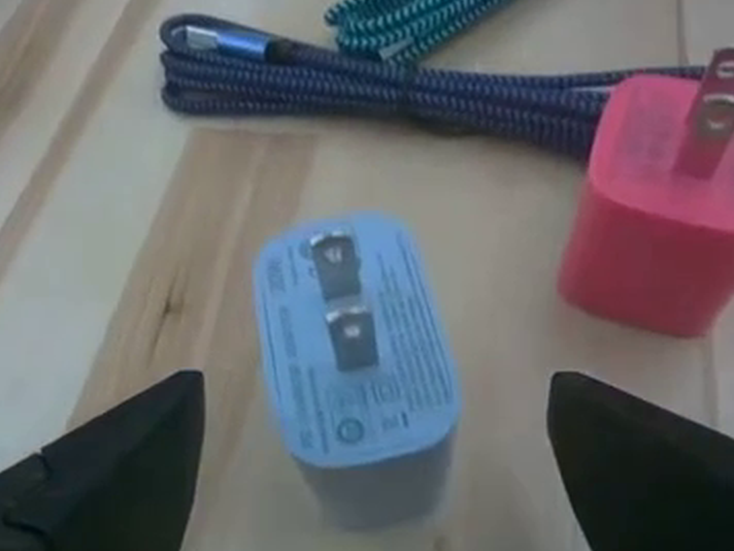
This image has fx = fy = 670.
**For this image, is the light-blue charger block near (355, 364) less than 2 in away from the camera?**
No

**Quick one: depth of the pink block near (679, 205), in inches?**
~4.7 in

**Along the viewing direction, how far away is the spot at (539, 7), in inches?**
~8.1 in

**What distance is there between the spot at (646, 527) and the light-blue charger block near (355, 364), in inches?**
~1.7 in

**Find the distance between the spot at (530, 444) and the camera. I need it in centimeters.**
~13.5 cm

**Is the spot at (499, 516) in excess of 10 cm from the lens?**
Yes

